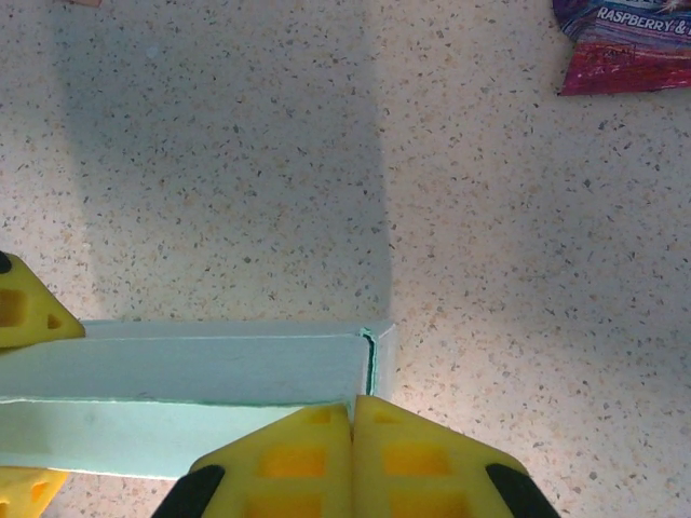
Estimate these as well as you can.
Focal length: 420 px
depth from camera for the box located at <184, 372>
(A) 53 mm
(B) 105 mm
B
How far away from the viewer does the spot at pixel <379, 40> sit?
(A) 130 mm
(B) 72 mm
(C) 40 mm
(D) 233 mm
D
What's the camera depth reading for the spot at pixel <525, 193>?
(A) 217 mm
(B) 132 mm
A
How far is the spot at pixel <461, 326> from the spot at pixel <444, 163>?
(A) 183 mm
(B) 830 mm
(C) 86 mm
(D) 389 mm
C
